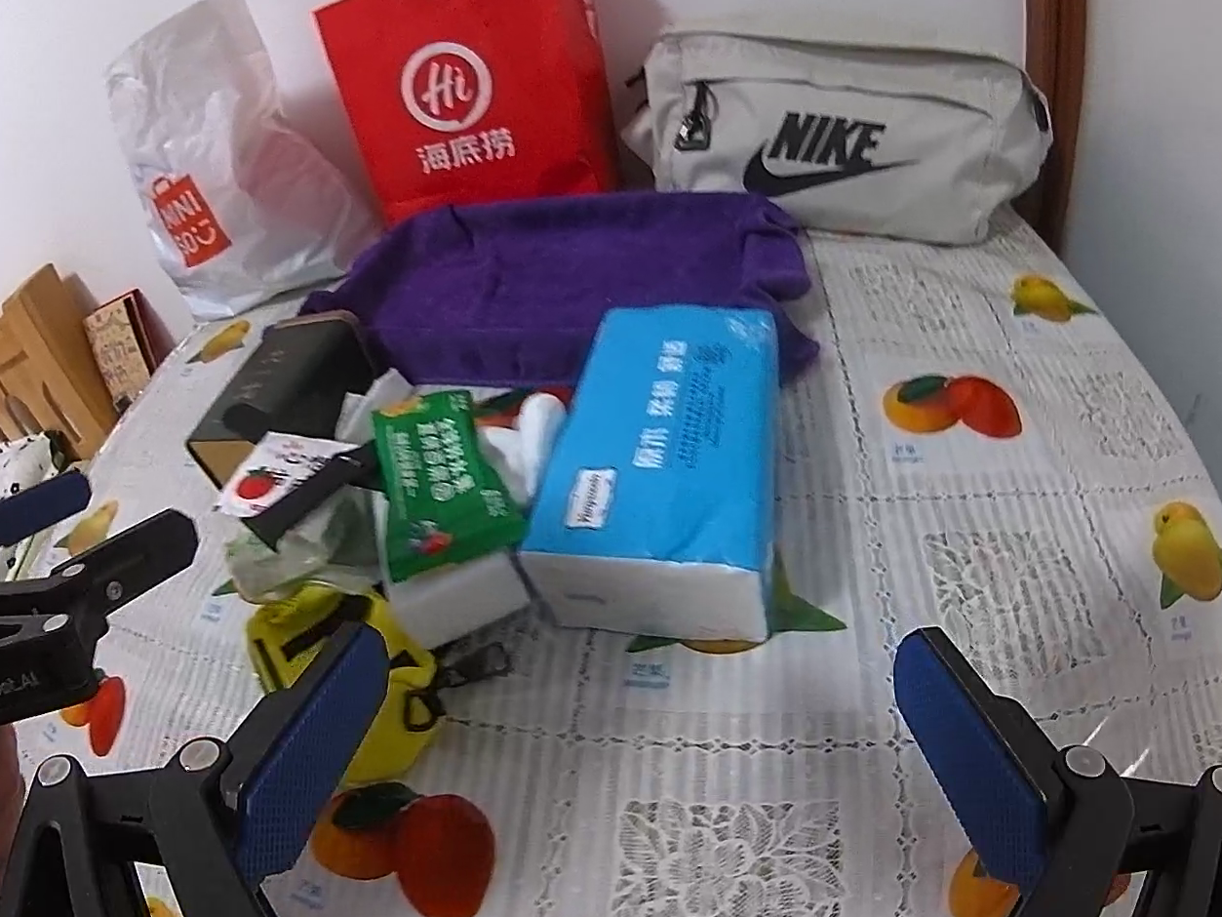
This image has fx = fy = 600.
Prompt: Ignore everything else; how wide is the blue tissue pack?
Response: About 8.7 cm

Prompt: How much distance lies between the blue tissue pack at (652, 517) and the grey Nike pouch at (858, 134), point to point?
Response: About 37.1 cm

Prompt: I want to know how far the green packet is from the camera.
Response: About 22.7 cm

